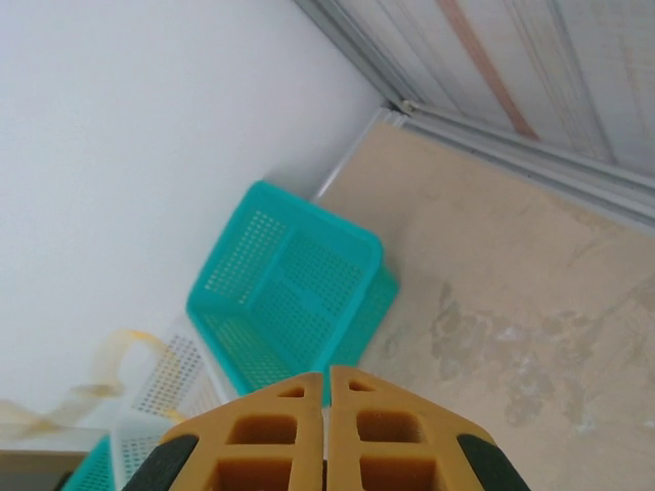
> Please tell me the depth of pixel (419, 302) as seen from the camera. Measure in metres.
0.512 metres.
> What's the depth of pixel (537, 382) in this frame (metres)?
0.390 metres.
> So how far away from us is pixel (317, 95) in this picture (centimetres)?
72.3 centimetres.
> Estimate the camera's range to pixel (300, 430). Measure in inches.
2.6 inches.
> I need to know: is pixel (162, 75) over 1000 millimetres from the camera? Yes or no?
No.
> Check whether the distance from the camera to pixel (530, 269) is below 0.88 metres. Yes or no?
Yes.
